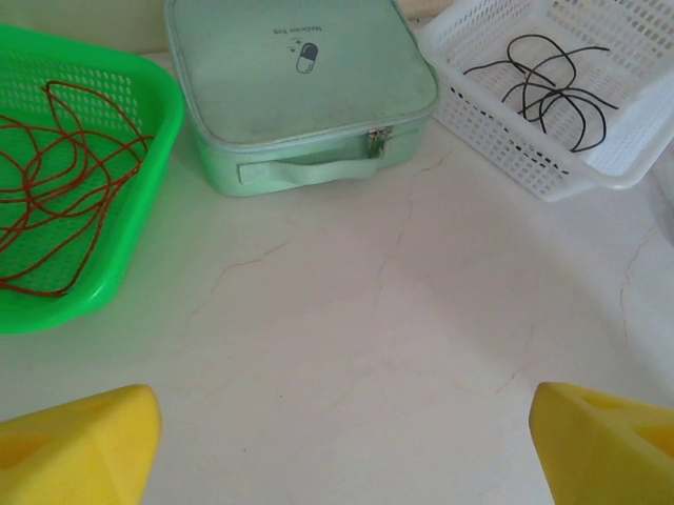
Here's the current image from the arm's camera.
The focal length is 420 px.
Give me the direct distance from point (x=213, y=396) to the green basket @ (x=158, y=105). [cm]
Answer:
27.6 cm
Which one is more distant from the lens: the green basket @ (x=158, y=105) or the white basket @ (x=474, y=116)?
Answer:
the white basket
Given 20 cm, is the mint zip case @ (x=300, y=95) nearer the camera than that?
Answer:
no
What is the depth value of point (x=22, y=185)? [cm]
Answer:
41.4 cm
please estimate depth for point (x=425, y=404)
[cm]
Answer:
38.3 cm
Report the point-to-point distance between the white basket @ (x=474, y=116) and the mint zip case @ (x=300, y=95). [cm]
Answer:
19.4 cm
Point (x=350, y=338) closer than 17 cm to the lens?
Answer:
no
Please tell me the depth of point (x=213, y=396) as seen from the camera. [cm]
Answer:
36.5 cm
